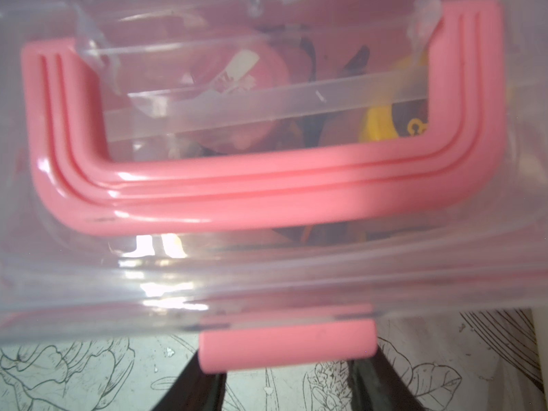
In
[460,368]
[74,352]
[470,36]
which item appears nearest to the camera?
[470,36]

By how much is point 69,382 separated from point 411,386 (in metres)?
0.243

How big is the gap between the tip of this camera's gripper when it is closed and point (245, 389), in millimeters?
102

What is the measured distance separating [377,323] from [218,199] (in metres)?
0.156

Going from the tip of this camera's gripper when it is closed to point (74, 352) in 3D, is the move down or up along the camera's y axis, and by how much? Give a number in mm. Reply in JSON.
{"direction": "down", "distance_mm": 51}

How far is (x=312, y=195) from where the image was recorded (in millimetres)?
62

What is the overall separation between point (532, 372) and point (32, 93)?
0.947 ft

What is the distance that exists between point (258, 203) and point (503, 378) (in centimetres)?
21.5

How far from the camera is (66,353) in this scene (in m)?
0.179

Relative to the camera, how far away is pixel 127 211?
0.210 ft

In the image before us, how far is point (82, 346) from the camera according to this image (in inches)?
7.02

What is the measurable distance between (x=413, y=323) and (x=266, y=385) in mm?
111

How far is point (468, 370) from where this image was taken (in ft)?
0.502

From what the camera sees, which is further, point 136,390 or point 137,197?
point 136,390

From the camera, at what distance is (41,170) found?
0.065 m

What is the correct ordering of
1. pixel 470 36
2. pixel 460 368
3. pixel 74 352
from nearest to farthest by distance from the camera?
pixel 470 36, pixel 460 368, pixel 74 352

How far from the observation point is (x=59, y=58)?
6.6 centimetres

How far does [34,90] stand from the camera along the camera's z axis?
0.065m

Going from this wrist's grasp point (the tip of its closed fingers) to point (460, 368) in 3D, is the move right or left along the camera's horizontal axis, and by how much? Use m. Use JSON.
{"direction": "right", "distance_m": 0.123}

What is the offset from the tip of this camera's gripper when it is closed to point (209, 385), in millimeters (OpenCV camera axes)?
(-26, 3, -23)

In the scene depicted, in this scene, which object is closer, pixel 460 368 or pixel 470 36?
pixel 470 36

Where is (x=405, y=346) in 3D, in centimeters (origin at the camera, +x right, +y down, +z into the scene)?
(9.3, 9.3, 15.9)

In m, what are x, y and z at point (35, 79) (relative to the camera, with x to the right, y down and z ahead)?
(-0.064, -0.031, 0.065)

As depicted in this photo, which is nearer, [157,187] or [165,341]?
[157,187]

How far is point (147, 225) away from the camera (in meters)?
0.064

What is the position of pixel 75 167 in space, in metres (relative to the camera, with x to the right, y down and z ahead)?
(-0.053, -0.010, 0.065)
